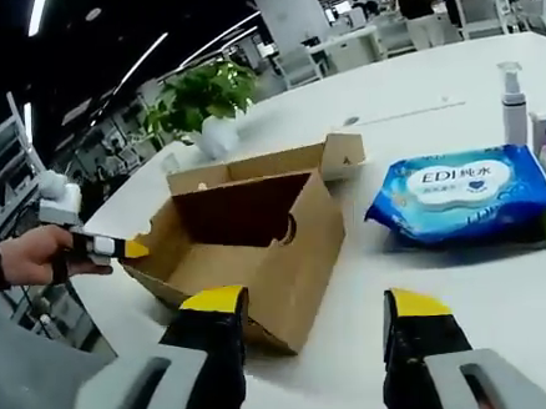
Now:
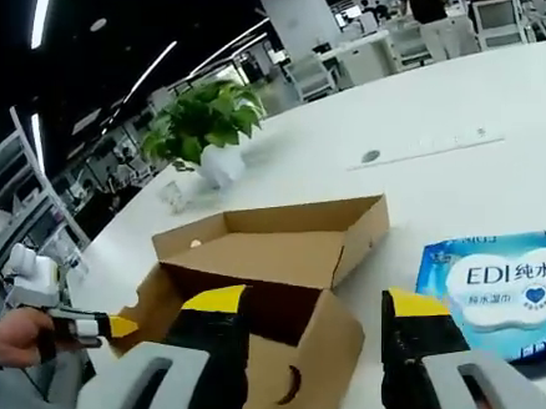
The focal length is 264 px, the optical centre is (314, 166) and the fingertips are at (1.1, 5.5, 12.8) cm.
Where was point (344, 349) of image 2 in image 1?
[329, 232]
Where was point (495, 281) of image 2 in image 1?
[444, 179]
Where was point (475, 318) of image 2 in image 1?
[427, 200]
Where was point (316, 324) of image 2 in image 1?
[306, 193]
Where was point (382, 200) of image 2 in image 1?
[359, 139]
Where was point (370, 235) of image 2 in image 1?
[347, 154]
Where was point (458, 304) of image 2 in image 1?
[415, 196]
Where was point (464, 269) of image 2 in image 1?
[420, 175]
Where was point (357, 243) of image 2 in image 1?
[335, 153]
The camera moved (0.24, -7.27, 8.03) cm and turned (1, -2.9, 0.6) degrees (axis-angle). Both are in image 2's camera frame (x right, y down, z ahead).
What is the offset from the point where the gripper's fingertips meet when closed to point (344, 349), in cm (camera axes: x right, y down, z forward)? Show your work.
In image 1: (329, 232)
Lens distortion: too large to triangulate
Estimated depth ≈ 17.2 cm
Right of the camera ≈ 2.4 cm
Down from the camera ≈ 14.6 cm
Offset = (right, down, depth) - fingertips = (2.4, 14.6, 17.2) - (1.1, 5.5, 12.8) = (1.3, 9.1, 4.4) cm
Would the fingertips close on that exact spot? no
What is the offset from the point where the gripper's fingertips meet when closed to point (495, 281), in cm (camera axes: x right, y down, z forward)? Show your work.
In image 1: (444, 179)
Lens distortion: too large to triangulate
Estimated depth ≈ 15.4 cm
Right of the camera ≈ 13.9 cm
Down from the camera ≈ 8.9 cm
Offset = (right, down, depth) - fingertips = (13.9, 8.9, 15.4) - (1.1, 5.5, 12.8) = (12.8, 3.4, 2.6) cm
Would the fingertips close on that exact spot? no
